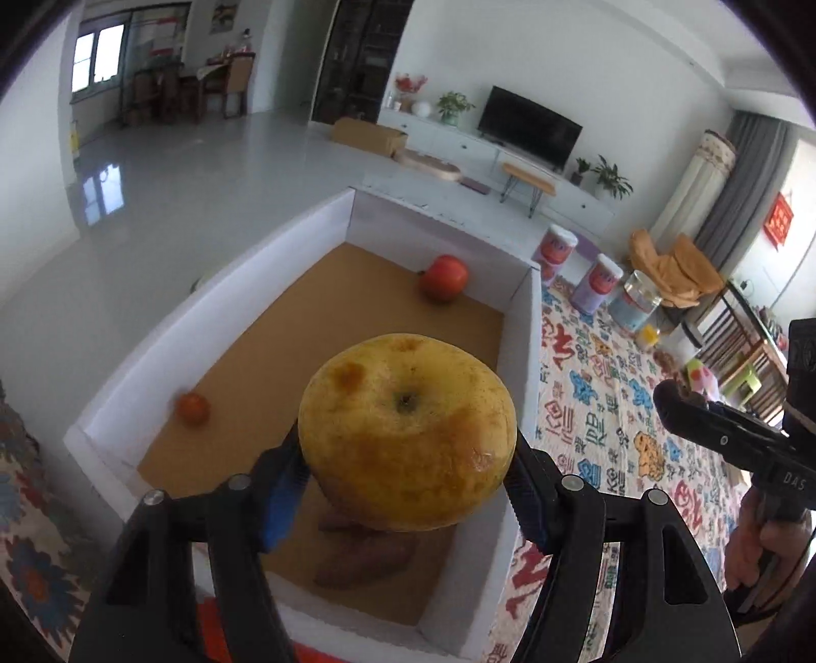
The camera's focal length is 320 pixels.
To bring the red apple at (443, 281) over to the white-walled box at (472, 579), does the robot need to move it down or up in the image?
(1) up
(2) down
2
Does the width of the red apple fall short of 4cm?
(1) Yes
(2) No
2
quick depth q: does the white-walled box at (472, 579) need to go farther from the cam or closer to the cam to get to the red apple?
(1) closer
(2) farther
2
